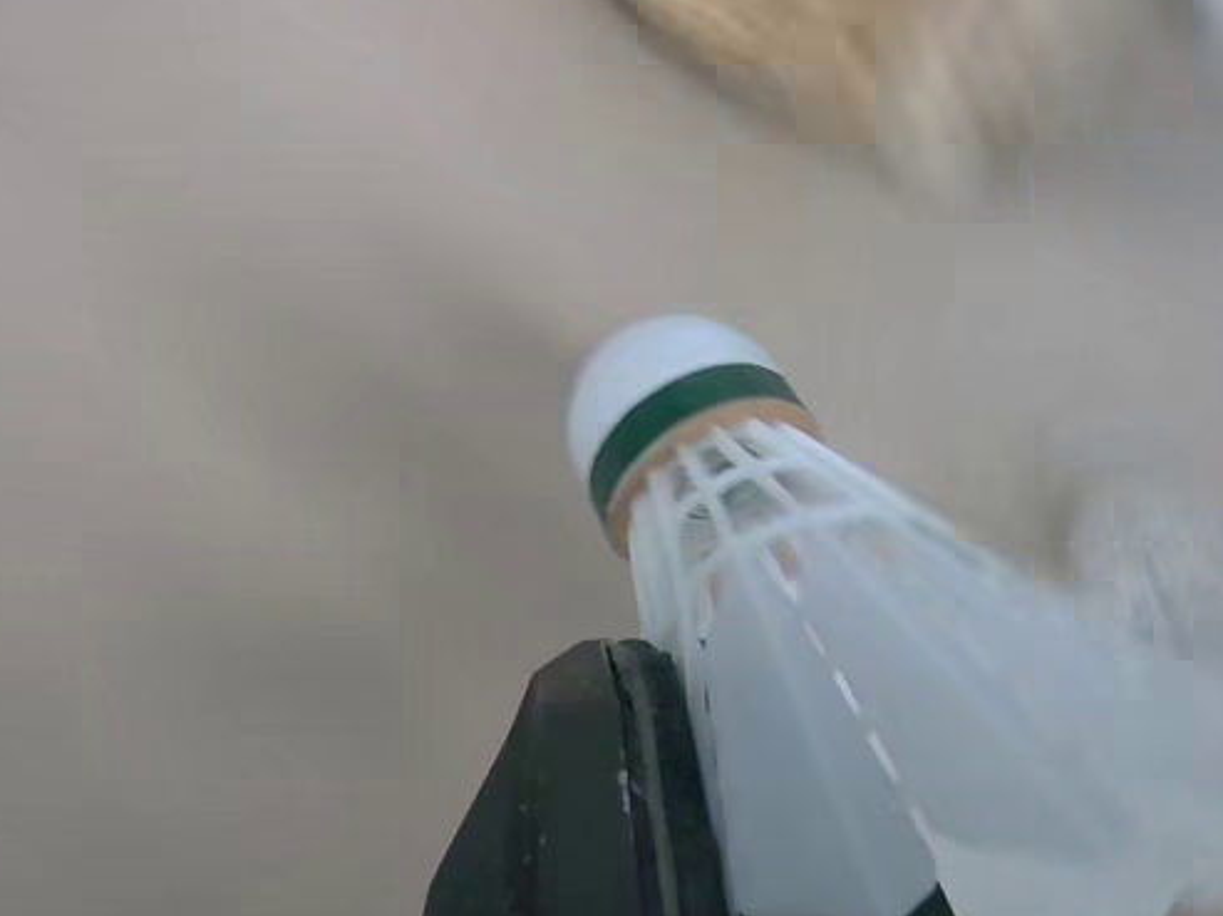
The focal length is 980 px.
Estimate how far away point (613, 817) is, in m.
0.06
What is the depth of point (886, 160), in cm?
30.9
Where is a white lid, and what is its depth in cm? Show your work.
Location: (648, 356)
Edge pixels: (569, 426), (734, 330)
Size in pixels = sqrt((734 - 569)^2 + (426 - 330)^2) = 191 px
Real size ≈ 2.1 cm
Depth = focal length * real size / size in pixels = 980 * 2.1 / 191 = 10.8 cm
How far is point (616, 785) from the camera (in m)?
0.06
